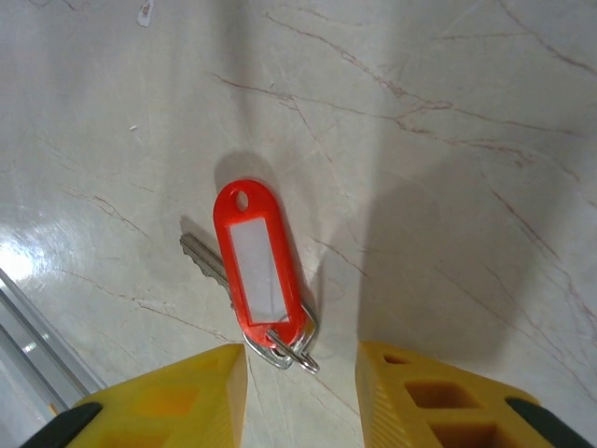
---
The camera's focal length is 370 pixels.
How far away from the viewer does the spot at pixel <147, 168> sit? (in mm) 124 millimeters
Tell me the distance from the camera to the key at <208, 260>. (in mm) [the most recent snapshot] 117 millimeters
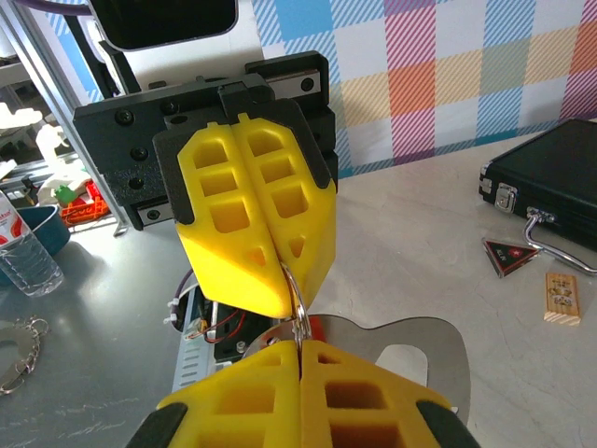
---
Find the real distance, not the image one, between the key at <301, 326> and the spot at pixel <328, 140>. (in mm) 102 millimeters
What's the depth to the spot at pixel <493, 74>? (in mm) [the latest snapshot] 684 millimeters
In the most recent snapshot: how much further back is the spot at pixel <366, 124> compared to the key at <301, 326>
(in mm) 613 millimeters
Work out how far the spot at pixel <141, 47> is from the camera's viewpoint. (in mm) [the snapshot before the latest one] 112 millimeters
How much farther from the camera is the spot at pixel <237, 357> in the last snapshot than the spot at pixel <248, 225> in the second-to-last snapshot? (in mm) 313 millimeters
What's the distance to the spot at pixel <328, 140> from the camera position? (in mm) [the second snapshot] 175 millimeters
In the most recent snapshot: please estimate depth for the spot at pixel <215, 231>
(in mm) 103 millimeters
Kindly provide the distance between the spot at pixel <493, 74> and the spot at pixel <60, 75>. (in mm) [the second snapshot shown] 767 millimeters
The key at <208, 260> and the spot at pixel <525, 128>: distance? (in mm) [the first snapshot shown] 91 millimeters
